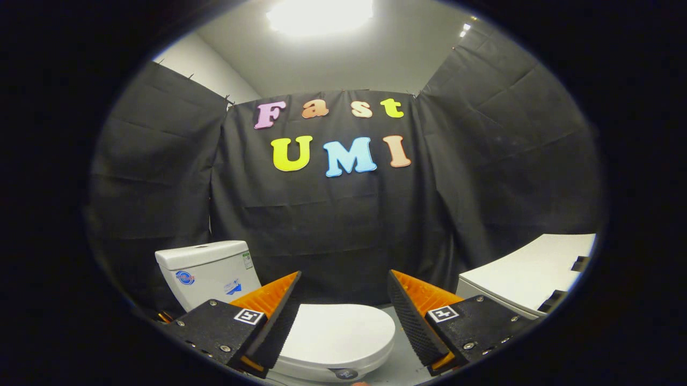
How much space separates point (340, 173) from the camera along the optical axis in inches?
48.25

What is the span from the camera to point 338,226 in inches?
44.38

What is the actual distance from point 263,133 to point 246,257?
1.20 metres

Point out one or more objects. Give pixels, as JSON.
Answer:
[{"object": "tank", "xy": [206, 271]}, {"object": "white counter", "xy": [528, 276]}, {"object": "lid", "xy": [338, 335]}]

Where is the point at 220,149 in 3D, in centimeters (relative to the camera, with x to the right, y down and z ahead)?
(-102.7, -46.9, 108.4)

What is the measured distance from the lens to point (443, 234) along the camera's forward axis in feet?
3.38

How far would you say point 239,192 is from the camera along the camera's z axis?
41.79 inches

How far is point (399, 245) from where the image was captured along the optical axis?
1136 millimetres

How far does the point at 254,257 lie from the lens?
3.301ft

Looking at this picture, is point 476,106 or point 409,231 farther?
point 409,231

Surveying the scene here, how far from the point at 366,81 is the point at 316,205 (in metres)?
2.71

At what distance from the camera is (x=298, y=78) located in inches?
90.61

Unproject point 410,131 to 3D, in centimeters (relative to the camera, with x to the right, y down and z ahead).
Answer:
(52.8, -67.5, 134.0)

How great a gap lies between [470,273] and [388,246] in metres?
0.87

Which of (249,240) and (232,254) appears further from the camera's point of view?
(249,240)

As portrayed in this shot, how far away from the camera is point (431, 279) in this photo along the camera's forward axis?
1.03 meters

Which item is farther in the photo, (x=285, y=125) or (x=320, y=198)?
(x=285, y=125)

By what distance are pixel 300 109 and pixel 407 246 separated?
1633mm
